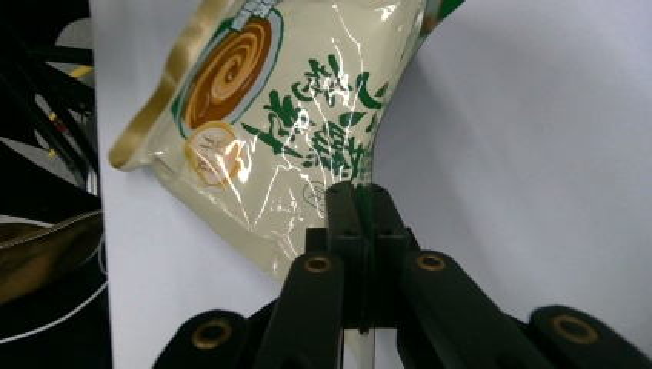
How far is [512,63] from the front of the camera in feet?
0.41

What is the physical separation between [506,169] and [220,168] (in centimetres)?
10.8

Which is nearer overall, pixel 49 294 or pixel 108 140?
pixel 108 140

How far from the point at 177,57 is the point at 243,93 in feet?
0.17

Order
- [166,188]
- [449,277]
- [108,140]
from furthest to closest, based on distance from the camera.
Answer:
[108,140] → [166,188] → [449,277]

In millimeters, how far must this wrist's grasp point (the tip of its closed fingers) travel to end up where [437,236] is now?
32

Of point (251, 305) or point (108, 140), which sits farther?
point (108, 140)

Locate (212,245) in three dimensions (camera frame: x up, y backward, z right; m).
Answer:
(-0.026, -0.147, -0.049)

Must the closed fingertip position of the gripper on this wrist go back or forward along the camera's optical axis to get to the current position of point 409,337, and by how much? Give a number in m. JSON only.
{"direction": "back", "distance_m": 0.041}

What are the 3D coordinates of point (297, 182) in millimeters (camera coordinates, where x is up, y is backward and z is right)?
(1, -114, -9)

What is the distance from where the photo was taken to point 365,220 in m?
0.09

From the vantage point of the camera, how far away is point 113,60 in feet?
0.67

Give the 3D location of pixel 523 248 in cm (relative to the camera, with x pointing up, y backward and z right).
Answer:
(-2.0, -10.8, 6.4)

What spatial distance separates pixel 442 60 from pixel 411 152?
40mm

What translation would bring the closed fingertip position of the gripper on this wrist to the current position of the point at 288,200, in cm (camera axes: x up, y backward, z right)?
(0.3, -0.2, -2.2)

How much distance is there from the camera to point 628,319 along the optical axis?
0.311ft

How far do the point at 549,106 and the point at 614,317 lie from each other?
69 mm

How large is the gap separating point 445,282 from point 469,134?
0.247 ft

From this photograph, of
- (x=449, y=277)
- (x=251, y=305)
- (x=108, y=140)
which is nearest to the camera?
(x=449, y=277)

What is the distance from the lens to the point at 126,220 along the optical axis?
0.17 meters

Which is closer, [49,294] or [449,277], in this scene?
[449,277]

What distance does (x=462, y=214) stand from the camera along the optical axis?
116mm

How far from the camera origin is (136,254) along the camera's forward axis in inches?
6.33

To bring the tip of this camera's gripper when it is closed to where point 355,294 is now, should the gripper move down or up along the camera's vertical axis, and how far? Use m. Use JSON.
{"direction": "down", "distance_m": 0.018}

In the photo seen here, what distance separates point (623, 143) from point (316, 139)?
3.91 inches

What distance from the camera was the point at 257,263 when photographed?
0.13 meters

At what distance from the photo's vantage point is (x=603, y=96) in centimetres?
11.1
